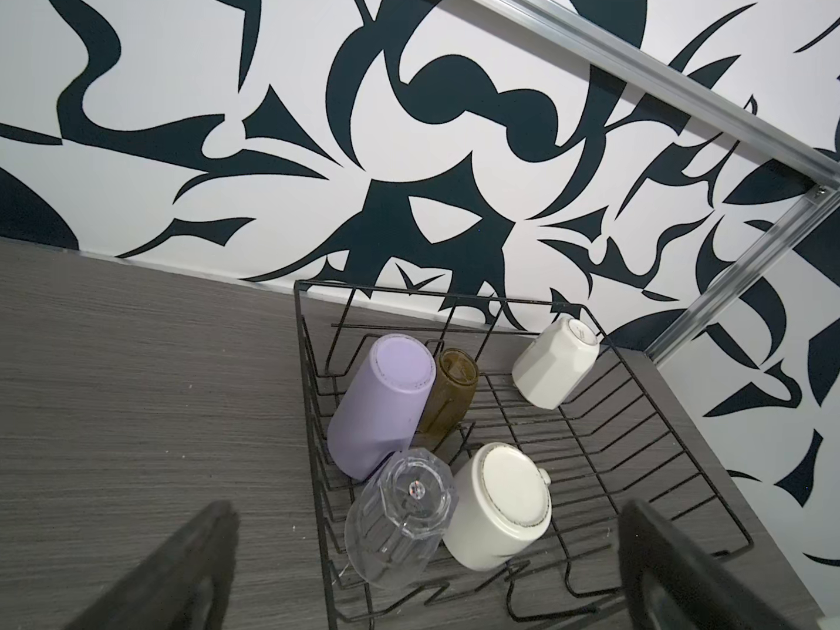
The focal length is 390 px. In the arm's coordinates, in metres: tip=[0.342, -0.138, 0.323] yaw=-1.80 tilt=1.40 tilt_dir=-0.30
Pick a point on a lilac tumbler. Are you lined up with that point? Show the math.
Lilac tumbler: pixel (371, 429)
Where the gripper would land if it went straight down: below the picture
Offset right in the picture ≈ 0.038 m
Offset up in the picture ≈ 0.171 m
Picture right, in the arm's axes = (cos(yaw), sin(yaw)) = (cos(-1.80), sin(-1.80)) = (-0.227, -0.974)
Picture up, in the arm's axes = (-sin(yaw), cos(yaw)) = (0.974, -0.227)
Move = offset right × picture right + offset up × picture up = 0.038 × (-0.227, -0.974) + 0.171 × (0.974, -0.227) = (0.158, -0.076) m
Goal = tip + move = (0.342, -0.138) + (0.158, -0.076) = (0.500, -0.214) m
Length of the move = √(0.158² + (-0.076)²) = 0.175 m
Lined up (within 0.02 m)? 0.175 ≥ 0.02, so no
